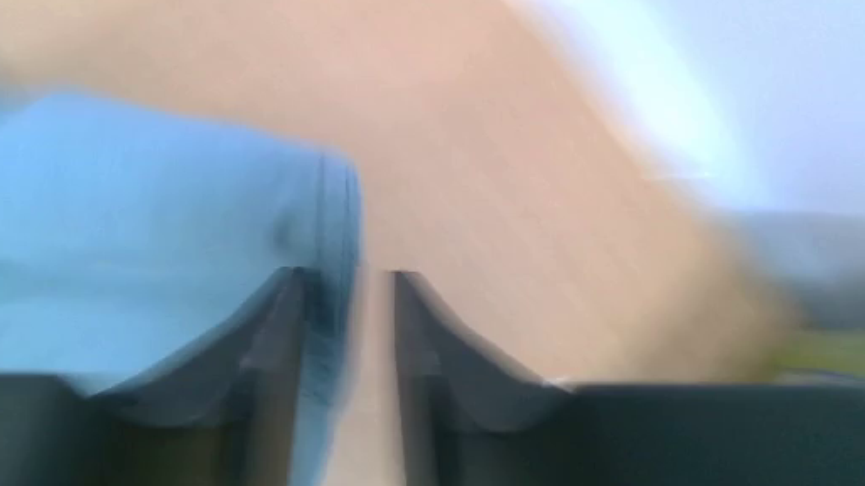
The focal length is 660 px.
[request] How far must the jaws travel forward to reach the level of the cloth at (68, 232)? (Unit: meters) Tell me briefly.
[reply] About 0.108 m along the axis.
[request] Is the cloth at (68, 232) to the gripper's left or to its right? Tell me briefly.
[reply] Easy: left.
